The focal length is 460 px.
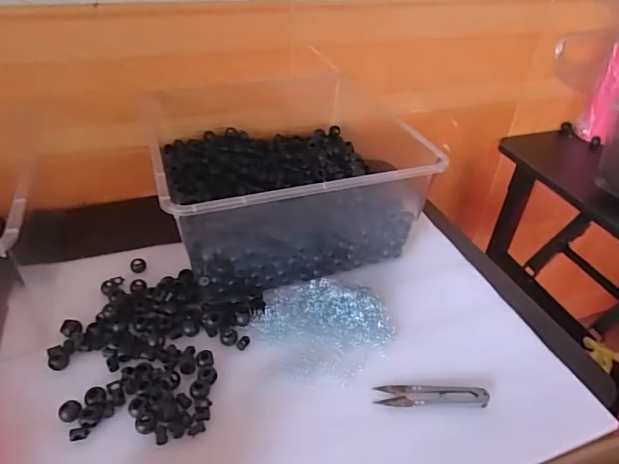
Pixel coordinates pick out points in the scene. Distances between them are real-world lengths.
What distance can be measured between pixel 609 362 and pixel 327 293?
546 mm

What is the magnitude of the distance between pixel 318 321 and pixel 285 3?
16.86 inches

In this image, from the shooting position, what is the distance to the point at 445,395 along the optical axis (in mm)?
421

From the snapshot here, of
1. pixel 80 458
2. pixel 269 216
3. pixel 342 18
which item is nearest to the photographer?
pixel 80 458

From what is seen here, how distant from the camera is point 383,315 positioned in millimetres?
486

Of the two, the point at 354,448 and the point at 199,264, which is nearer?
the point at 354,448

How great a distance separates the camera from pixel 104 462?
36.2 cm

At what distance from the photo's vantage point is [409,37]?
781 millimetres

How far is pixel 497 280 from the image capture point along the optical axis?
539 millimetres

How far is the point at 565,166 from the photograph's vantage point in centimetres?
92.4

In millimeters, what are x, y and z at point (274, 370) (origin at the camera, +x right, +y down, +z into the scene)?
(-34, 132, 434)

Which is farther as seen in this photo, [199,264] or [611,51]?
[611,51]

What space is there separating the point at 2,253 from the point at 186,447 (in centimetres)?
21.2

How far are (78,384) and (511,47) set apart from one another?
0.81 m

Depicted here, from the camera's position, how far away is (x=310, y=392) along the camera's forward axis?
16.48 inches

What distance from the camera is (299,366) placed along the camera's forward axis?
438 millimetres

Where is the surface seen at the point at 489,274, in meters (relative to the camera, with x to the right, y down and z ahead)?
(0.215, 0.051, 0.541)

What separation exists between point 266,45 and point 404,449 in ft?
1.74

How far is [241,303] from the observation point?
1.613 feet

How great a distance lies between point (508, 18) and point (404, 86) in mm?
195

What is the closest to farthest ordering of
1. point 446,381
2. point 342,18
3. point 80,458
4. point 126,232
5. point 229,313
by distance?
point 80,458, point 446,381, point 229,313, point 126,232, point 342,18

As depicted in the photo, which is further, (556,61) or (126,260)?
(556,61)

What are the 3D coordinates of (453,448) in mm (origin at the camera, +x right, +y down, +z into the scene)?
(123, 185, 385)
